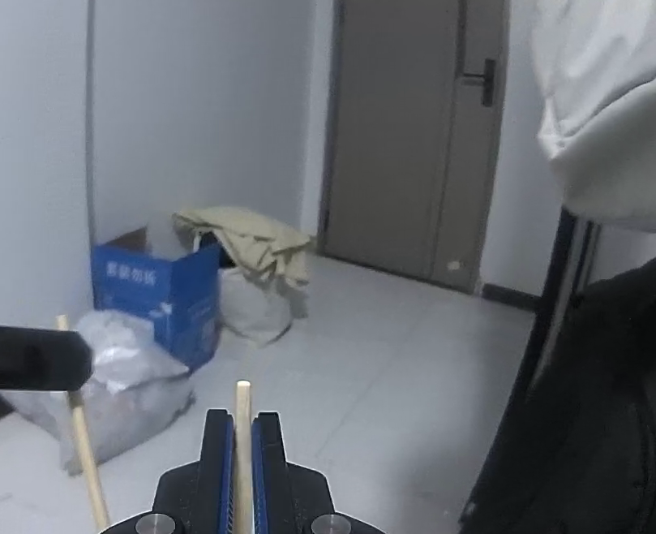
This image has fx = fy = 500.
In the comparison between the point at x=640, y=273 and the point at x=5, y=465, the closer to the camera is the point at x=640, y=273.
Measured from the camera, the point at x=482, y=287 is 2.4 meters away.
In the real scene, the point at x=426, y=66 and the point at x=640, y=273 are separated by 2.1 meters, point to point.
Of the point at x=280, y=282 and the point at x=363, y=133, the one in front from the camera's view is the point at x=280, y=282.
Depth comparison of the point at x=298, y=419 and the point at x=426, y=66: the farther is the point at x=426, y=66.
